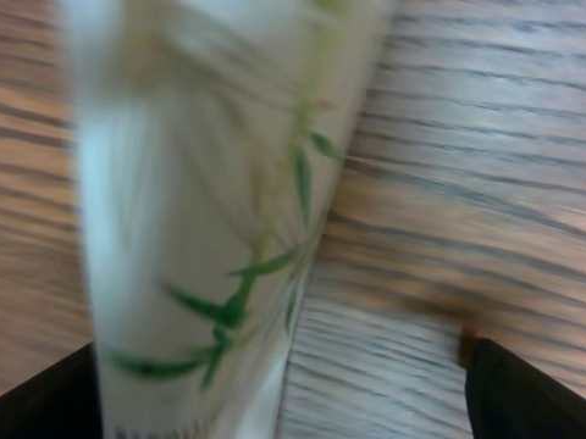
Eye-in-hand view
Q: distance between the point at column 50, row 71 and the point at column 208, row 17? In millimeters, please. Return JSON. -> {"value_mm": 42}
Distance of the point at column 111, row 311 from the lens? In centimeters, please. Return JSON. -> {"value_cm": 10.5}
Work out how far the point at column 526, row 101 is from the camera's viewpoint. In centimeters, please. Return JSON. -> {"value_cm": 8.1}
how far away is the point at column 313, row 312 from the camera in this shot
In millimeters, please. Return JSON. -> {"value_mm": 100}
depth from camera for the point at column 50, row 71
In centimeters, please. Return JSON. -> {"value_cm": 9.3}
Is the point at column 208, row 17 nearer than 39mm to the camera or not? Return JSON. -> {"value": false}
